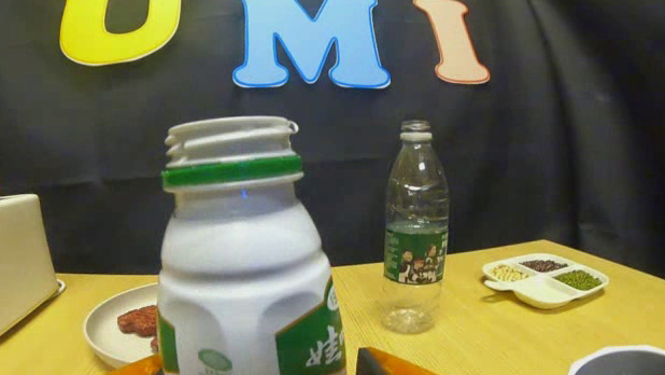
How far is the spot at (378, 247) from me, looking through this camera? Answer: Maybe 29.6 inches.
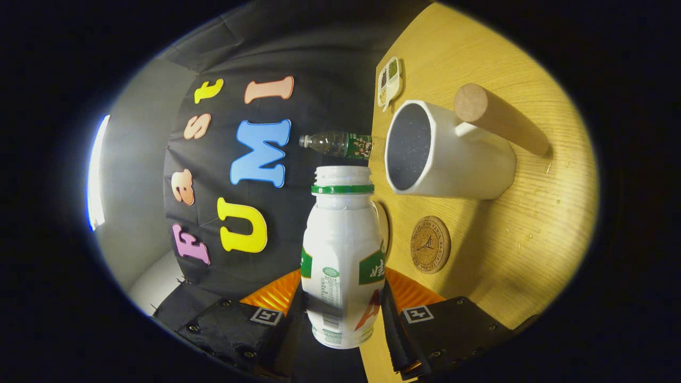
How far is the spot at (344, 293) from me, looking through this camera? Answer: Maybe 3.5 inches.
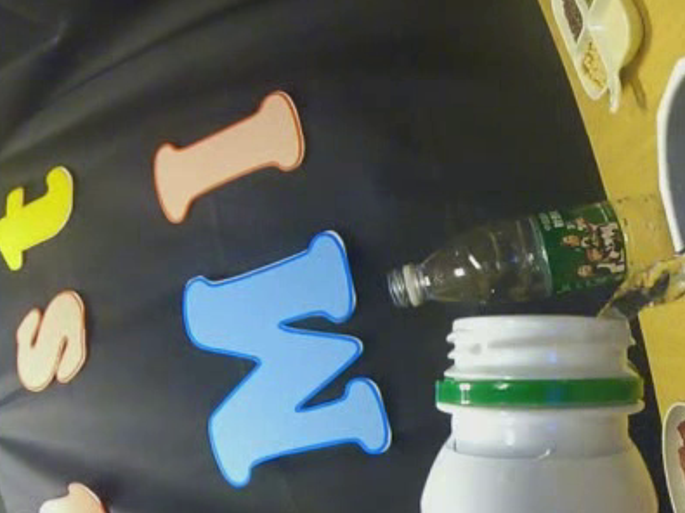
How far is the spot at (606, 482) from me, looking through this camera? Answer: Maybe 3.1 inches.
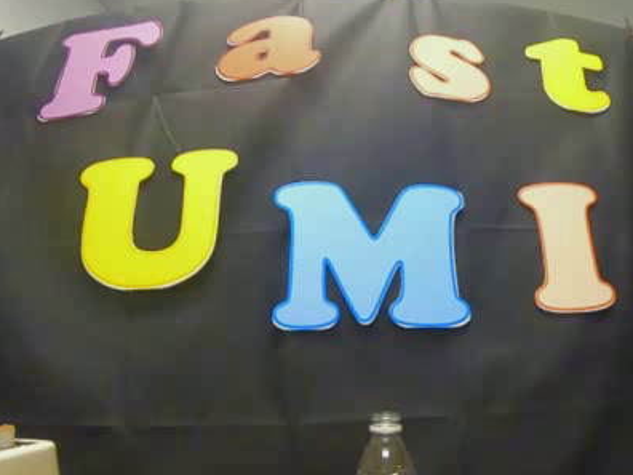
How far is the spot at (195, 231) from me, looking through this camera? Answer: Maybe 38.0 inches.
